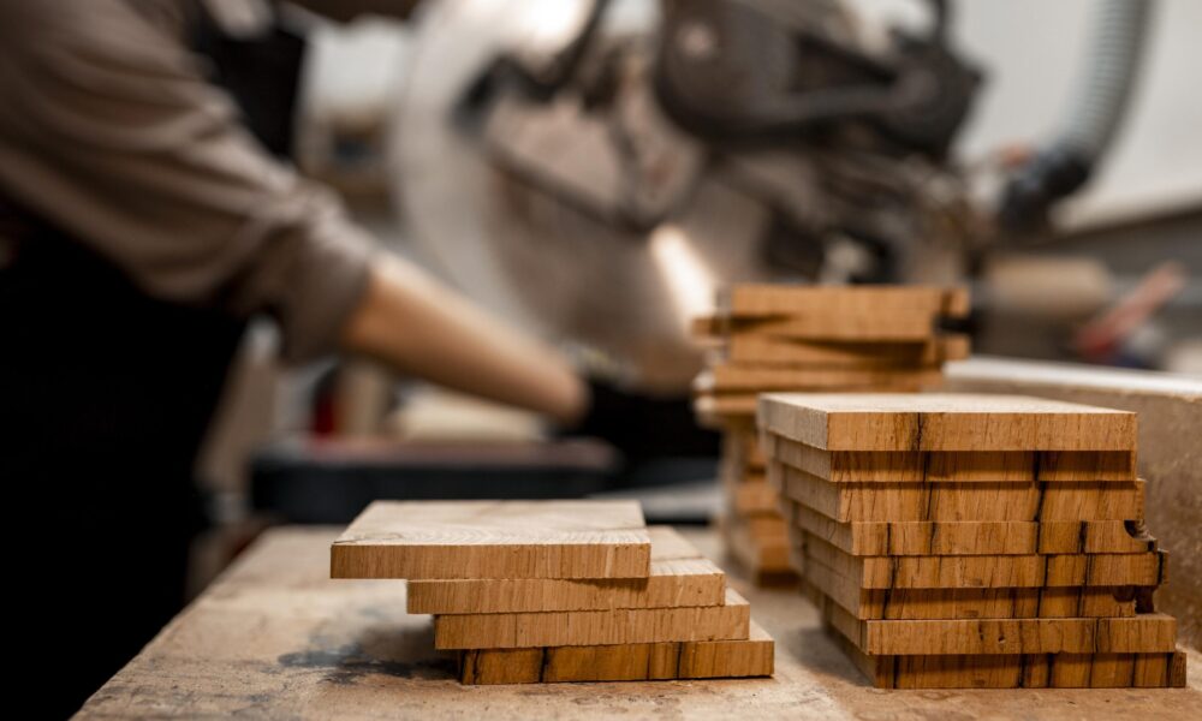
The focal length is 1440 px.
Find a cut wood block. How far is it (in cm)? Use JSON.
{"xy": [942, 422], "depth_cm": 44.1}
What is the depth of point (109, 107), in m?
0.638
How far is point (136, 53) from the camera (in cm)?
63.6
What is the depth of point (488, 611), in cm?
44.2
